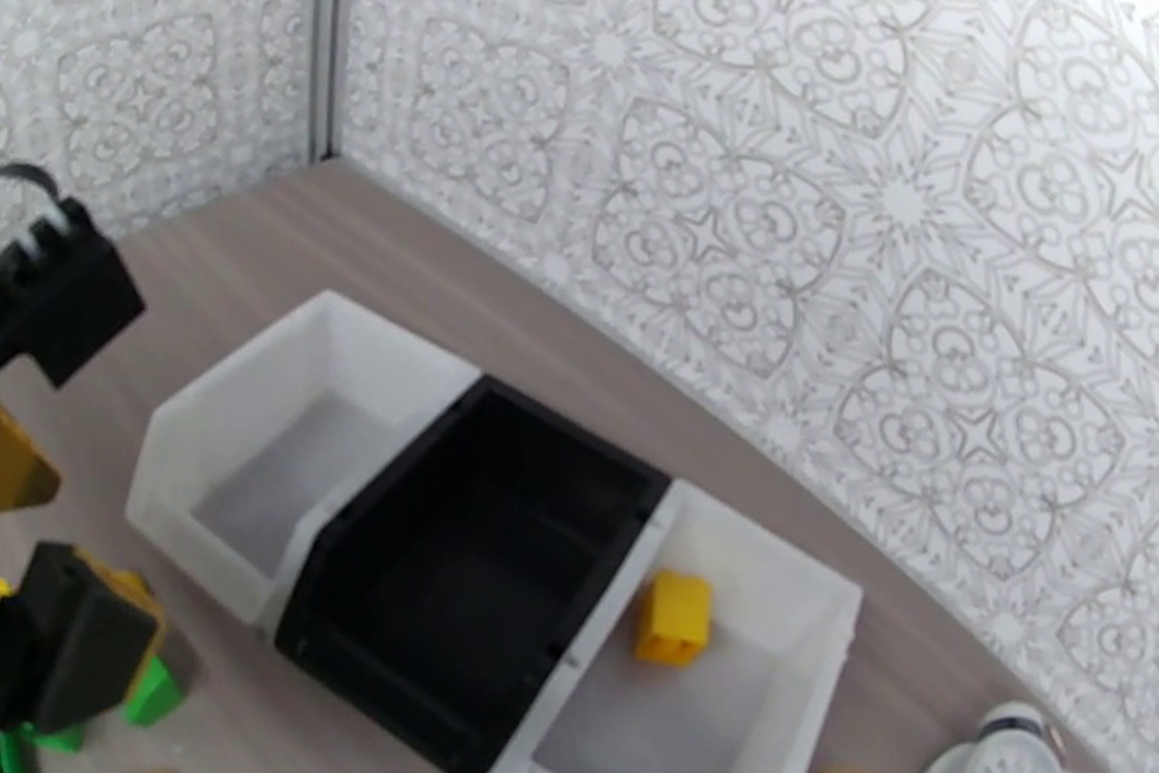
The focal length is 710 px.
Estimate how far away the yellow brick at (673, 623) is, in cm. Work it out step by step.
Physical size: about 5.0 cm
Opposite edges: (668, 664), (681, 574)
Size in pixels = sqrt((681 - 668)^2 + (664 - 574)^2) = 91 px
Distance from the camera = focal length * physical size / size in pixels = 710 * 5.0 / 91 = 39.0 cm
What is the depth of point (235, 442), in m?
0.404
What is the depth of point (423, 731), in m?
0.301
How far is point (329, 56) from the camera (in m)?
0.647
